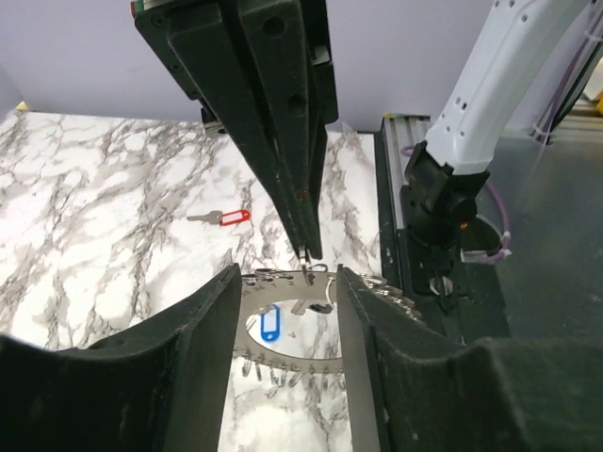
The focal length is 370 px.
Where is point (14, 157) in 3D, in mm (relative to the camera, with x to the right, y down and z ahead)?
(-501, -126, 631)

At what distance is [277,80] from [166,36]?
0.045 m

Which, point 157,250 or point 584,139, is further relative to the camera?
point 584,139

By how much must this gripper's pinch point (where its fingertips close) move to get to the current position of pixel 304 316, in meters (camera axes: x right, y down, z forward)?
(0.007, 0.086, 0.298)

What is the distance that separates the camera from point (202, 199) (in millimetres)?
574

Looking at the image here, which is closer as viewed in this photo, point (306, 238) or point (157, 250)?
point (306, 238)

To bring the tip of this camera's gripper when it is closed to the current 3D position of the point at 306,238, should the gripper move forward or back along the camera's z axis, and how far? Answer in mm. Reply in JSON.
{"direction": "forward", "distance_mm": 37}

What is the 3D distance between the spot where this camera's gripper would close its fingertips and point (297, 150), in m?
0.057

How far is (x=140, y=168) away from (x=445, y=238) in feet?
1.624

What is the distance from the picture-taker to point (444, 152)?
1.309 ft

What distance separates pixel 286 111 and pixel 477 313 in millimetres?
401

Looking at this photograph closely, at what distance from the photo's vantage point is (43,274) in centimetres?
47.7

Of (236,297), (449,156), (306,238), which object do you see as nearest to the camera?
(236,297)

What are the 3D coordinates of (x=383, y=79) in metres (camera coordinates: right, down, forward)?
(0.147, -0.277, 0.674)

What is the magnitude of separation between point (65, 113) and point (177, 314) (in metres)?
0.871

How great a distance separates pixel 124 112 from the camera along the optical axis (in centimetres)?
76.5

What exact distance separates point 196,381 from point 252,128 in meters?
0.109

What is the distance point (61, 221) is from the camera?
0.538 m

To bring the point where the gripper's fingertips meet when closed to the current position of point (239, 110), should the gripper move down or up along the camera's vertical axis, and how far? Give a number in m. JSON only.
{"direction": "up", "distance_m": 0.068}

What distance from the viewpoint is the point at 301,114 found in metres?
0.156

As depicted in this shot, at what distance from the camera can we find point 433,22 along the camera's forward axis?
0.594 m

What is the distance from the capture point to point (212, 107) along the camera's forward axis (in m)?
0.151

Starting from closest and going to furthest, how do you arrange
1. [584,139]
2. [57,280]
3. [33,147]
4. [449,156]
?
[449,156] → [57,280] → [33,147] → [584,139]

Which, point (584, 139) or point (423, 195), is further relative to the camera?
point (584, 139)

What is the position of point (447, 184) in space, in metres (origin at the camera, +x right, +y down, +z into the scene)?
(0.157, -0.051, 0.403)

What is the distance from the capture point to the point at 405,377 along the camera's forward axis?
0.044m

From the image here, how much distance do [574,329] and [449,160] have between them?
26.3 centimetres
